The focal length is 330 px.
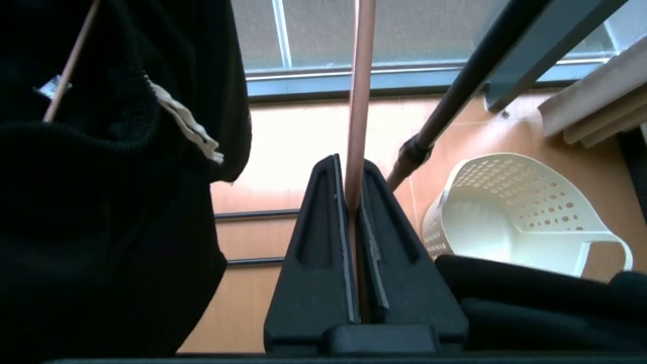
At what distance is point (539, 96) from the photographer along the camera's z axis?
132.7 centimetres

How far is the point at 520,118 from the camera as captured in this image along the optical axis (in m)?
1.305

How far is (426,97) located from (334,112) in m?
0.384

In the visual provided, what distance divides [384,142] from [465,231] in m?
0.447

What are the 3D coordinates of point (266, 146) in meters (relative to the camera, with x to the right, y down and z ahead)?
(-0.216, -0.148, 1.305)

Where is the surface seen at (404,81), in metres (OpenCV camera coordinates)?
(0.328, -0.396, 1.268)

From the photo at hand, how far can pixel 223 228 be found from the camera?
1.206m

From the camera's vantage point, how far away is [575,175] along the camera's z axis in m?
1.228

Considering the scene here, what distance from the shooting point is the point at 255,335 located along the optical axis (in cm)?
109.0

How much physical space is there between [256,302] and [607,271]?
1106mm

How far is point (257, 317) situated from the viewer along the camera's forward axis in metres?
1.110

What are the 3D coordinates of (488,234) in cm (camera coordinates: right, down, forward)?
(59.1, 17.9, 114.2)

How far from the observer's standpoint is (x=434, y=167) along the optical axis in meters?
1.247

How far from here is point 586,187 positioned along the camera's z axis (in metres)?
1.216

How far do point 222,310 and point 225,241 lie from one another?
0.240 metres

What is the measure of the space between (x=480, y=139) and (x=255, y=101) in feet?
2.991

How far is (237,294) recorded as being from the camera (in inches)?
44.97

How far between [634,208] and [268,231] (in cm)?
136.1
